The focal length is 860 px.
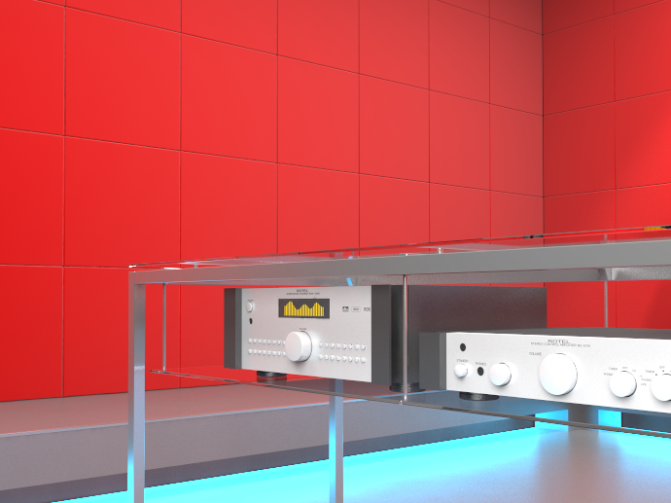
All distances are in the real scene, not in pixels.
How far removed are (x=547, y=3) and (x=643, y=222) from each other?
1.53 metres

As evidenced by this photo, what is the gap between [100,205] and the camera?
3434 millimetres

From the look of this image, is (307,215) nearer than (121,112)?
No

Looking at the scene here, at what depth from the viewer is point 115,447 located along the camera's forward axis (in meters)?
2.57

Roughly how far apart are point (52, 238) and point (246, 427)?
1092mm

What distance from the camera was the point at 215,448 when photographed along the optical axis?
9.16ft

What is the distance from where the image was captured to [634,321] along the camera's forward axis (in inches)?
187

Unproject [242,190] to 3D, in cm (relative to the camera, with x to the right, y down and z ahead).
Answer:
(-41, -27, 386)

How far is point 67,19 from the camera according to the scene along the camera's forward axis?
133 inches

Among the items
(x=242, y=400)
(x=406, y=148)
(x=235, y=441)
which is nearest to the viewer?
(x=235, y=441)

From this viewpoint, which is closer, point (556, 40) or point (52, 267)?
point (52, 267)

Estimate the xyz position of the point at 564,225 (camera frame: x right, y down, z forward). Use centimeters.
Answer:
(137, -16, 513)

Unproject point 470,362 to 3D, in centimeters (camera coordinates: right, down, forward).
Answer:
(17, 14, 111)

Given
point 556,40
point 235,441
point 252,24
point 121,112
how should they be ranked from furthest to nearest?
point 556,40 > point 252,24 > point 121,112 > point 235,441

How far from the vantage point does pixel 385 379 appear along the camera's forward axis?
1.21 metres

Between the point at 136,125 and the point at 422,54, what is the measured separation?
176 centimetres

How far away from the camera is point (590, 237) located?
964 millimetres

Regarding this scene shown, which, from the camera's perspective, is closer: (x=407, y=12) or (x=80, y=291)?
(x=80, y=291)

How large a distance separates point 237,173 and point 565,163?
2.23m

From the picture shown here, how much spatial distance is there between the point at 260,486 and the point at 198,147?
1.55 meters

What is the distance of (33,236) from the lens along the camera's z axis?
128 inches

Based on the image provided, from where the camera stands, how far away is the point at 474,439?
150 inches

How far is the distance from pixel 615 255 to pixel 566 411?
0.77ft
